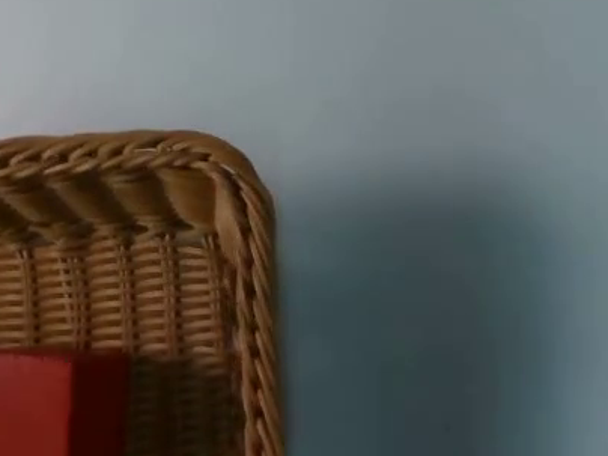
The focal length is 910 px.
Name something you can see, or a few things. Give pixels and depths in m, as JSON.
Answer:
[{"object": "cube", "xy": [42, 414], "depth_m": 0.365}]

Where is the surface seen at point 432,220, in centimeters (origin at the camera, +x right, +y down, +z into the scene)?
(6.1, -0.4, 43.1)

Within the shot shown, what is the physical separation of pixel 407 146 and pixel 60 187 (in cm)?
16.0

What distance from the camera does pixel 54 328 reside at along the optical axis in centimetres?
44.0

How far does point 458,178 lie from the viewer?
16.93 inches

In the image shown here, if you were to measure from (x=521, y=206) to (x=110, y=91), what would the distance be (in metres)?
0.216

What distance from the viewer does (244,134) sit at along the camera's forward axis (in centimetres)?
45.7

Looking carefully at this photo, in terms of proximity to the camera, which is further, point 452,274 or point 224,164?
point 452,274

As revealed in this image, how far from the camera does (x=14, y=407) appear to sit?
368 mm

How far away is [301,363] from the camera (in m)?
0.438

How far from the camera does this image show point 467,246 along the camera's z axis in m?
0.426

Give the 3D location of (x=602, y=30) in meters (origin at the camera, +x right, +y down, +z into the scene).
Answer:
(0.138, -0.091, 0.421)

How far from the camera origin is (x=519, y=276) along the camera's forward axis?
1.374 ft

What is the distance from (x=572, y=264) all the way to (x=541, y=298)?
0.021m

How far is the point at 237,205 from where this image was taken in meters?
0.357

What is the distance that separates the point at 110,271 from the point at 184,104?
9.3 cm
